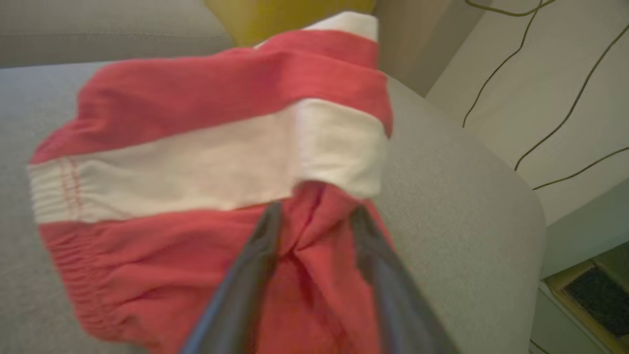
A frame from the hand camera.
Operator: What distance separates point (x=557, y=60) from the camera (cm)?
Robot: That's 58.3 cm.
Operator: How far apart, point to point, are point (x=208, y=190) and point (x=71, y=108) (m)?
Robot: Just about 0.163 m.
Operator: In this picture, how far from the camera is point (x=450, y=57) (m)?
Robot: About 0.722 m from the camera.
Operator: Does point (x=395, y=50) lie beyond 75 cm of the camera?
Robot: No
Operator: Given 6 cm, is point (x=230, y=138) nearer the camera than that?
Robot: No
